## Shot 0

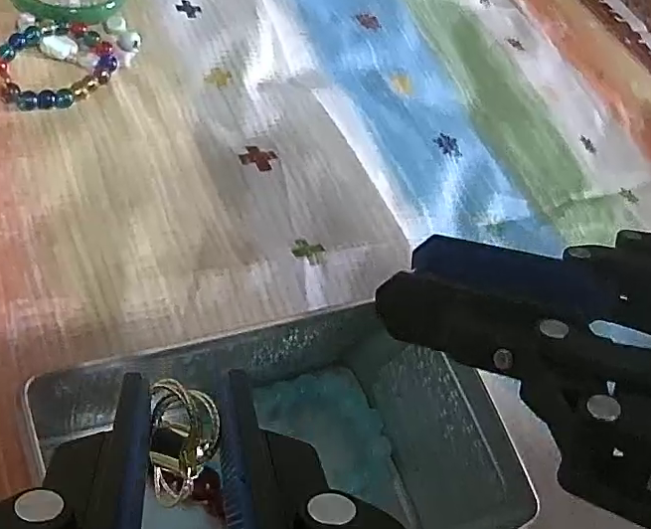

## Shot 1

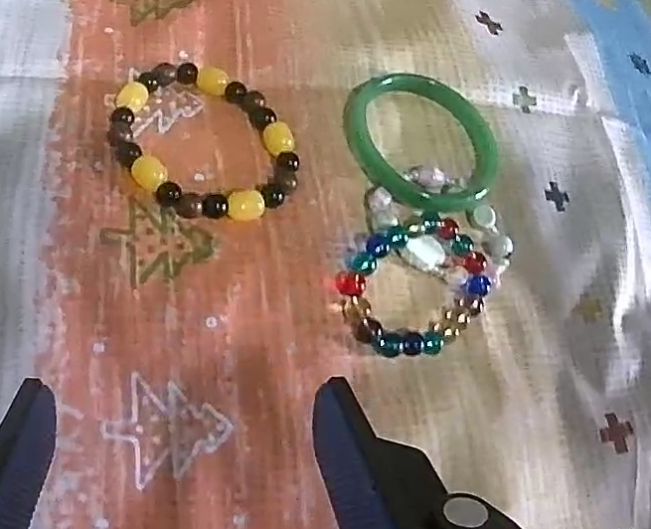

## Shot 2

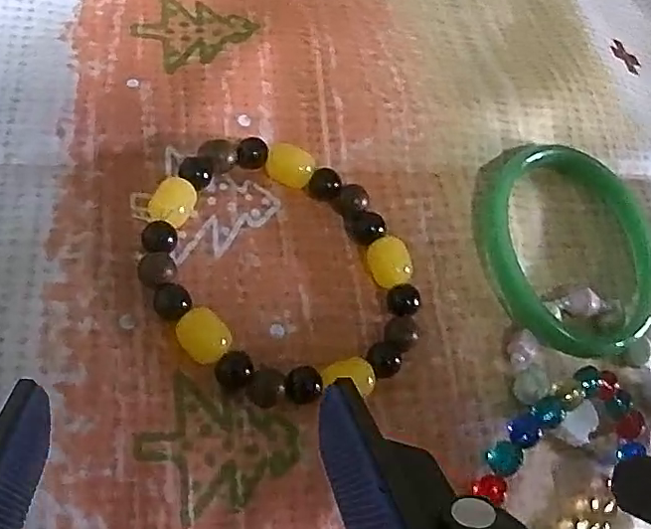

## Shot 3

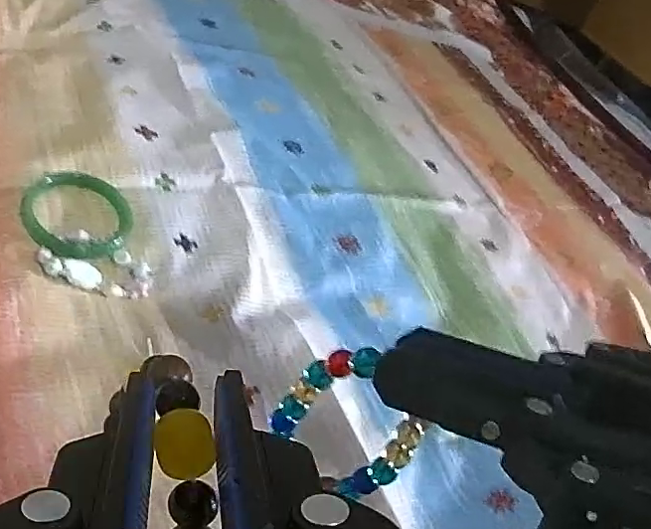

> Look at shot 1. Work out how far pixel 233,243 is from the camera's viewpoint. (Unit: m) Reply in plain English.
I'd estimate 0.226 m.
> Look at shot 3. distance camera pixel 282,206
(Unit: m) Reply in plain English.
0.482 m, roughly.
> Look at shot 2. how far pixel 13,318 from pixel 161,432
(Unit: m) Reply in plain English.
About 0.048 m apart.
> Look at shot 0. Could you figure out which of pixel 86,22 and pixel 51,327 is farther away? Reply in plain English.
Pixel 86,22 is more distant.
